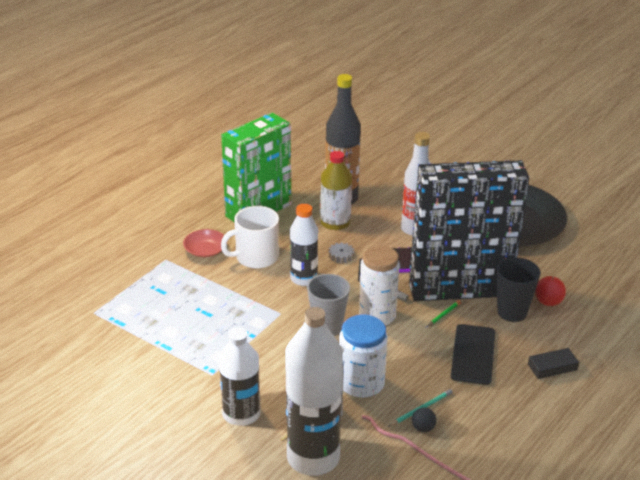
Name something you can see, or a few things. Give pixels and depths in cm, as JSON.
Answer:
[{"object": "bottle", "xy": [345, 132], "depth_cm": 225.2}, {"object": "gear", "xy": [341, 253], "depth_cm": 219.6}]

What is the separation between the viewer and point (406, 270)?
216.7 centimetres

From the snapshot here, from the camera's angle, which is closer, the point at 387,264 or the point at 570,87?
the point at 387,264

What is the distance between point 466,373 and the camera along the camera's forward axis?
75.65 inches

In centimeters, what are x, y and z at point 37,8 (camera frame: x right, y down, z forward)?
(-85.2, -69.8, 319.1)

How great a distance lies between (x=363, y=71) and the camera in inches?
113.60

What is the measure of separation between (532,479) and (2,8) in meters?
2.237

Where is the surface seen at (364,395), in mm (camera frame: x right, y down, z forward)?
(79, 275, 1870)

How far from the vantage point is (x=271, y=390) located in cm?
189.2

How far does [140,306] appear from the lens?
2.075m

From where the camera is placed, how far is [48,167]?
2478mm

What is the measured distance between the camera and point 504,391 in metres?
1.897

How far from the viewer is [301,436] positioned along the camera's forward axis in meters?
1.686

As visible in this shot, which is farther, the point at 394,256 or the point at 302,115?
the point at 302,115

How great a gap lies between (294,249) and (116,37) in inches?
48.90

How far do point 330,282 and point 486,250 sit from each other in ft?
1.009

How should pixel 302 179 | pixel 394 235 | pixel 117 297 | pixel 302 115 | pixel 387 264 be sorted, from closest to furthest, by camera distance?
pixel 387 264 < pixel 117 297 < pixel 394 235 < pixel 302 179 < pixel 302 115

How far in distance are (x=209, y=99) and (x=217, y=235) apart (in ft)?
2.046
